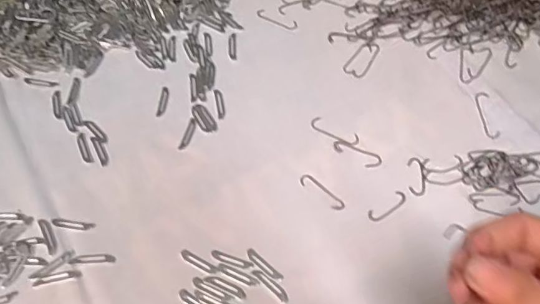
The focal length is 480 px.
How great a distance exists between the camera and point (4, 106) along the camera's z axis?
0.44 m

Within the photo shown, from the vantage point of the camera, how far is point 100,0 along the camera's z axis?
1.569ft

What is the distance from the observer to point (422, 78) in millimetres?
438

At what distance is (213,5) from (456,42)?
0.780ft

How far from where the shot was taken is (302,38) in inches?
18.33

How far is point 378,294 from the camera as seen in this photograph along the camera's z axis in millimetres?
355

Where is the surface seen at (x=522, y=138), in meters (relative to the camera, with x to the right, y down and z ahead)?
(0.210, -0.011, 0.403)

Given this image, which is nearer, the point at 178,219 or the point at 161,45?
the point at 178,219

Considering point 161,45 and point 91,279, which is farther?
point 161,45

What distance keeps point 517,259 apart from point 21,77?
435 mm

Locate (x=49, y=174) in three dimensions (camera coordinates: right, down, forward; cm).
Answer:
(-18.7, 1.9, 41.2)

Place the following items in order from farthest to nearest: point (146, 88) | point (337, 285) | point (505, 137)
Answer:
point (146, 88)
point (505, 137)
point (337, 285)

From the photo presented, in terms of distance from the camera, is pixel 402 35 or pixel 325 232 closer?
pixel 325 232

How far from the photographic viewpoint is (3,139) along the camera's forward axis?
0.43 m

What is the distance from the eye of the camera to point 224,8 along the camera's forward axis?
487 mm

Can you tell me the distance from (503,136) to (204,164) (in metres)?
0.25

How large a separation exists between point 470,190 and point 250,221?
17.7cm

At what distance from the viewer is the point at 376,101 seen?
1.404 feet

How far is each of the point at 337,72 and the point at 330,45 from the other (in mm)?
31

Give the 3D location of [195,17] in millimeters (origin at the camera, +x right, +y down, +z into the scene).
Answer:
(-74, -134, 483)

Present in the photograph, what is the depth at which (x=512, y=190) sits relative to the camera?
38.2cm

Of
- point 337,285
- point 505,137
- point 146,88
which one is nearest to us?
point 337,285

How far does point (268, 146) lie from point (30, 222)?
0.20m
